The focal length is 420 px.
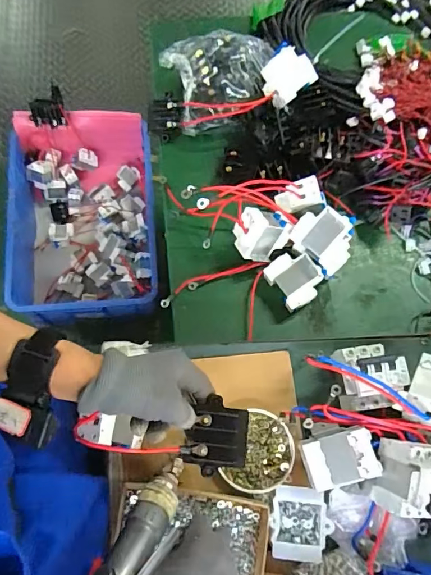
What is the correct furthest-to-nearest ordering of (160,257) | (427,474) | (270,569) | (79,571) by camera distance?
(160,257)
(270,569)
(427,474)
(79,571)

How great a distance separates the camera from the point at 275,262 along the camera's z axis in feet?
2.135

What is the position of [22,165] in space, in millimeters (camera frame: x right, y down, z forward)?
(-610, -368, 1331)

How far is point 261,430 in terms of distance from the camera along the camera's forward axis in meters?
0.522

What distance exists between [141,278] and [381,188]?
795 millimetres

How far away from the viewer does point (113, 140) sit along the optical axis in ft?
4.516

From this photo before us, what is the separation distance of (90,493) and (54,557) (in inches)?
2.67

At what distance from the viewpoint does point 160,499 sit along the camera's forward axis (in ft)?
1.346

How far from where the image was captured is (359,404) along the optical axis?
0.517 meters

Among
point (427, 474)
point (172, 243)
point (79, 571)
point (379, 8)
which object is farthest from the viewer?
point (379, 8)

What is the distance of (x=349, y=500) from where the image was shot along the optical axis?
477mm

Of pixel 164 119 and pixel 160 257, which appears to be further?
pixel 160 257

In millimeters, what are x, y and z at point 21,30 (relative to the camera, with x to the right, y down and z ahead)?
(-799, -1021, 1780)

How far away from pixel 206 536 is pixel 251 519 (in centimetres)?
9.7

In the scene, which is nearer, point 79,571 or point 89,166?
point 79,571

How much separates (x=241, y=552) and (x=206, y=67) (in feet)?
2.378

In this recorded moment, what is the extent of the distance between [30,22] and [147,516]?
2005 mm

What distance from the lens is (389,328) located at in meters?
0.670

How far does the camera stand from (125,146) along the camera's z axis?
1.400 meters

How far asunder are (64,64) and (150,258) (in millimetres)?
959

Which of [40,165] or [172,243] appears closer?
[172,243]

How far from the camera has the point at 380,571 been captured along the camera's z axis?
460 millimetres

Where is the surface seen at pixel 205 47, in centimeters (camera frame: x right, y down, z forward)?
(-2.3, -38.6, 73.9)
